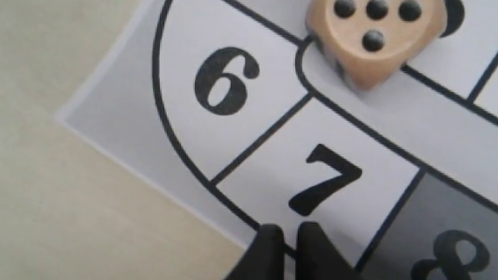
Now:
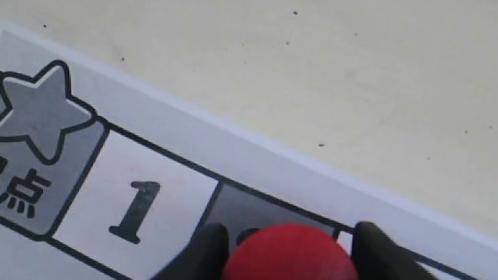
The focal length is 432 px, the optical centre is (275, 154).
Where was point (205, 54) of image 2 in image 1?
out of view
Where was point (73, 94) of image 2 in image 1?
out of view
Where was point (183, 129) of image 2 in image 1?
out of view
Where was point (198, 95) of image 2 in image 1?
out of view
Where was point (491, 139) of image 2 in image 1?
out of view
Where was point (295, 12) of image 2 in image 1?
out of view
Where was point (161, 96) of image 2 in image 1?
out of view
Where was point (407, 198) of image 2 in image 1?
out of view
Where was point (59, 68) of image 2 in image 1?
out of view
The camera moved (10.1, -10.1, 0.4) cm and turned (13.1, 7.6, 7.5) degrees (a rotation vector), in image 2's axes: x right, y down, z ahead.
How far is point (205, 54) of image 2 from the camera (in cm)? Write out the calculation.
Match in image 1: out of view, so can't triangulate
Estimated depth ≈ 17.0 cm
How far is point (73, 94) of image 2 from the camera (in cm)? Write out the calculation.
Match in image 1: out of view, so can't triangulate
Estimated depth ≈ 16.7 cm
